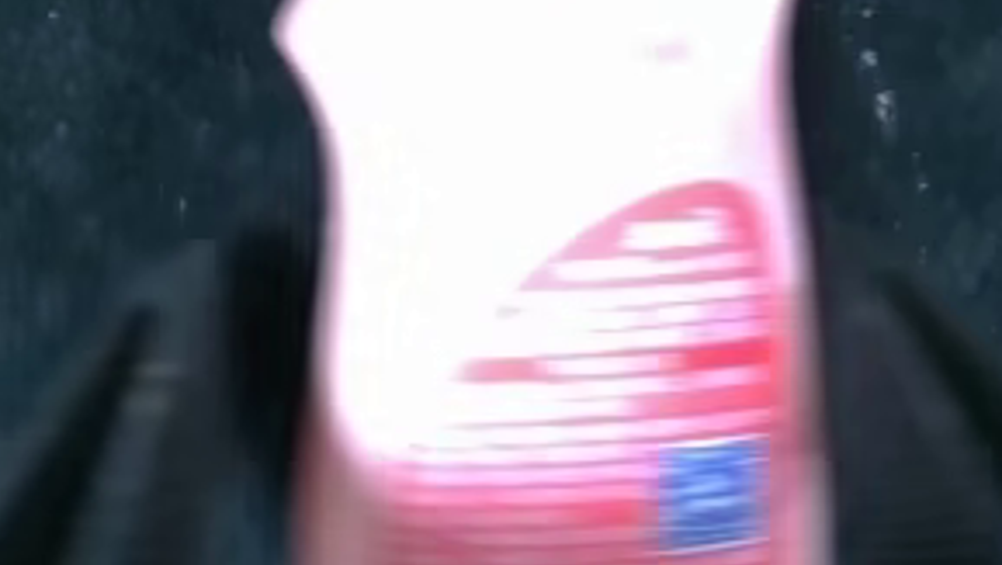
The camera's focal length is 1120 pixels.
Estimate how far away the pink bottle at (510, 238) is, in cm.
10.8
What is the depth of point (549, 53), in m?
0.101
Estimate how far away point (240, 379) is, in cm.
13.2
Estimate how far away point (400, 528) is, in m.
0.102
